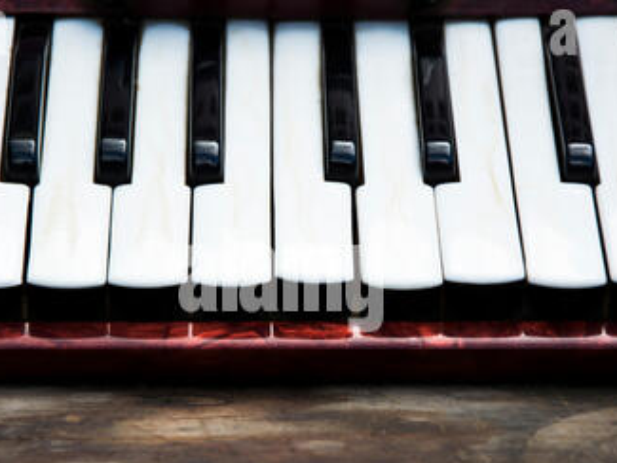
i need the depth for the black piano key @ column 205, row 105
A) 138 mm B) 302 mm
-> B
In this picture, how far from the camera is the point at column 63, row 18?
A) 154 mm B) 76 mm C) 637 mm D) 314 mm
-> D
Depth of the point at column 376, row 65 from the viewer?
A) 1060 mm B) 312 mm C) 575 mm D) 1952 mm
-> B
